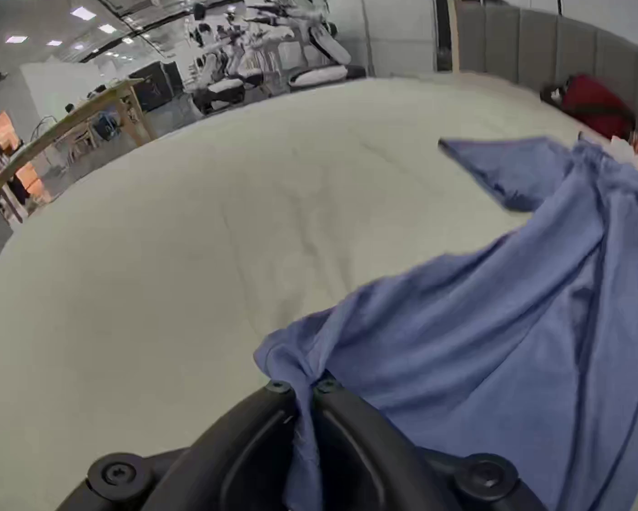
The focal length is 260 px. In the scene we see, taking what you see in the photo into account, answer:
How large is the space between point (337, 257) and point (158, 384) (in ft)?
0.521

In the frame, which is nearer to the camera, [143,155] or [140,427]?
[140,427]

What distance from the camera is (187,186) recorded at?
33.6cm

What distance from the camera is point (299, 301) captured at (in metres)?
0.172

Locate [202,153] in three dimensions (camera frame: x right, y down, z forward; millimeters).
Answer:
(-220, -196, 434)

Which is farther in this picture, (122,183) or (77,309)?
(122,183)

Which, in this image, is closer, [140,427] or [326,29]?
[140,427]

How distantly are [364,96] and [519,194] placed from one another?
0.529 meters

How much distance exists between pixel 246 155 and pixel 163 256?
8.70 inches

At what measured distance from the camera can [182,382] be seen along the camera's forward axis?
0.136m

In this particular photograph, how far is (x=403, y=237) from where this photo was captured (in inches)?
7.99

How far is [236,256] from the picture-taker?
0.213 meters

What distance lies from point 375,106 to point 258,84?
14.242 ft

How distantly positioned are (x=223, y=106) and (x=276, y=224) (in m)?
3.502

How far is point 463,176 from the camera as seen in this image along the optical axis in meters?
0.261

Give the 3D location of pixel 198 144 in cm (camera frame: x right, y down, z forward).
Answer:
(-25.9, -24.1, 48.6)

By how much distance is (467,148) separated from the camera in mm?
297

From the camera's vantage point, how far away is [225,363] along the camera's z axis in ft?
0.476

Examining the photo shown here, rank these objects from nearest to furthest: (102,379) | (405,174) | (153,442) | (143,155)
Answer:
(153,442) → (102,379) → (405,174) → (143,155)

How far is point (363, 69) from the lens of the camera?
1986 mm

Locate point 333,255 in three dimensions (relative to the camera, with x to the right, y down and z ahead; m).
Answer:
(0.011, 0.000, 0.200)

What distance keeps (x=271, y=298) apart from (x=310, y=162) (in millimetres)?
208

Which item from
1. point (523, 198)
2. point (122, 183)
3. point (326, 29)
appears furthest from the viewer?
point (326, 29)
